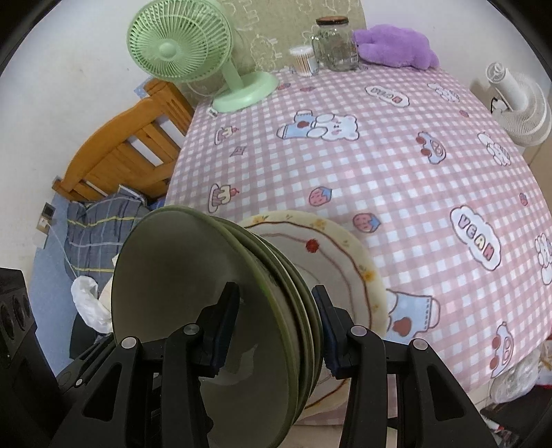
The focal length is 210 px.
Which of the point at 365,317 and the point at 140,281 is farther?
the point at 365,317

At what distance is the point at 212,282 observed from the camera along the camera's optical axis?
0.13 meters

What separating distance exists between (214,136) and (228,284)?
14.60 inches

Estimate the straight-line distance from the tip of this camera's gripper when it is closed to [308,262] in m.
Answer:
0.07

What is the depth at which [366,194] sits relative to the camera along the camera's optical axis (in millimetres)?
241

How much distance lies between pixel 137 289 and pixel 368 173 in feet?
0.91

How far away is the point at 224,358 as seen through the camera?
7.4 centimetres

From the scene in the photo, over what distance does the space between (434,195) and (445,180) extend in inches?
1.43

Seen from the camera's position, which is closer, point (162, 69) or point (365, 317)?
point (365, 317)

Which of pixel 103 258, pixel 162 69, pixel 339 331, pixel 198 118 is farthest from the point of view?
pixel 103 258

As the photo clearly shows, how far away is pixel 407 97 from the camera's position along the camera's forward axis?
0.928 feet

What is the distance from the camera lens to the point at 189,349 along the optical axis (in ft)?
0.22

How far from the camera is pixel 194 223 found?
3.97 inches

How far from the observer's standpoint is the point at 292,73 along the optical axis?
41.9 cm

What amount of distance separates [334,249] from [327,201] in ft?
0.31

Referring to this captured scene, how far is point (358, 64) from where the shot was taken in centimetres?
35.5

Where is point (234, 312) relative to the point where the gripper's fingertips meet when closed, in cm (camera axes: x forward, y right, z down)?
(-3.2, -2.1, 0.0)

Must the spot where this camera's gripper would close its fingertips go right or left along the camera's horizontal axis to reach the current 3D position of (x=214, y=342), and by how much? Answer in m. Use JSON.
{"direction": "left", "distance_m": 0.024}

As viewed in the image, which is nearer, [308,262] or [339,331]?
[339,331]

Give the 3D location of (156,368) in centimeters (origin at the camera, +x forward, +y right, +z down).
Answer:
(6.3, -4.7, 5.3)

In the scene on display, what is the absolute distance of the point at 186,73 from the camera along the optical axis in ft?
0.94

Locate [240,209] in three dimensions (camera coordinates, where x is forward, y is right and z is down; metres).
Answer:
(0.290, -0.047, -0.037)

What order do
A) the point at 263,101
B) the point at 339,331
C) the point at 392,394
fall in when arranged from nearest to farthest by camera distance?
the point at 339,331
the point at 392,394
the point at 263,101

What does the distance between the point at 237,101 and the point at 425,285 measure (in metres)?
0.48

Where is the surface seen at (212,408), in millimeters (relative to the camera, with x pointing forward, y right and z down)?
(93, -37, 104)

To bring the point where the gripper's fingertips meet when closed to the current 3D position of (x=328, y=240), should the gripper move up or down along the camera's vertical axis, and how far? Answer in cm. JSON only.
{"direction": "up", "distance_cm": 3.3}

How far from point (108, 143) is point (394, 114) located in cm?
89.4
